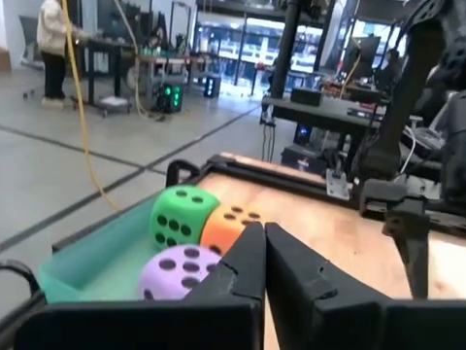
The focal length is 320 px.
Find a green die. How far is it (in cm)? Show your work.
Pixel: (183, 219)
Edge pixels: (152, 205), (202, 230)
Apparent size = √((202 − 152)² + (230 − 205)²) = 56 px
Physical size ≈ 7.8 cm
Distance from the camera = focal length × physical size ÷ apparent size = 320 × 7.8 ÷ 56 = 44.6 cm
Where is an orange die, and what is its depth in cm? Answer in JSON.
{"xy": [230, 228], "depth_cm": 38.9}
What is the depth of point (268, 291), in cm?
9.2
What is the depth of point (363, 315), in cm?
4.1
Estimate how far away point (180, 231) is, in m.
0.417
